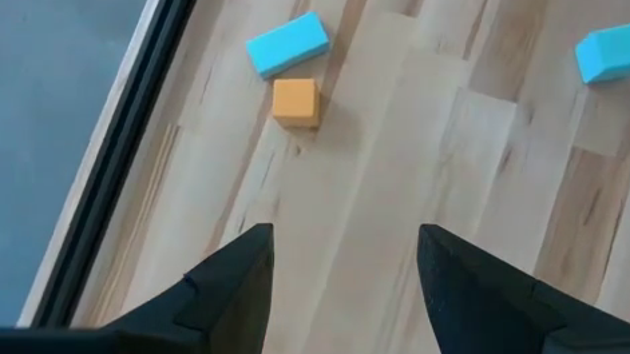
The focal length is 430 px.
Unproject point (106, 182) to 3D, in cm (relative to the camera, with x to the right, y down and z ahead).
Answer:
(-16.9, 0.4, 35.0)

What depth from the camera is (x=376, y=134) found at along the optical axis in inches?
13.15

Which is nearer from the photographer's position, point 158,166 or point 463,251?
point 463,251

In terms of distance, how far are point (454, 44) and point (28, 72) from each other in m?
1.53

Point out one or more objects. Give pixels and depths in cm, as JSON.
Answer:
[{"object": "teal block", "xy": [288, 42], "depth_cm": 33.8}, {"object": "orange block", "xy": [296, 100], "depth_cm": 31.5}]

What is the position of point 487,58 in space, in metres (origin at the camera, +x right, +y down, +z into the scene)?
(0.131, -0.091, 0.328)

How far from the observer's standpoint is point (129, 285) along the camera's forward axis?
34.8 cm

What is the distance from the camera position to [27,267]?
1.33 metres

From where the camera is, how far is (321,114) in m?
0.34

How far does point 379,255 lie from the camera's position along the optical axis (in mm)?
322

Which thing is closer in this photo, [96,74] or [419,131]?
[419,131]

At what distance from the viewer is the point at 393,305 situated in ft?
1.04

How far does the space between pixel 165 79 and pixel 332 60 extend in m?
0.14

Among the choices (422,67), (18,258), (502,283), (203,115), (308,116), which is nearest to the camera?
(502,283)

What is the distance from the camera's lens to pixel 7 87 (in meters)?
1.42

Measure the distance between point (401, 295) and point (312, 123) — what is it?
0.471 ft

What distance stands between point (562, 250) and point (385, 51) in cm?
19.5

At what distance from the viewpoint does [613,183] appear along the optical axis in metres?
0.30
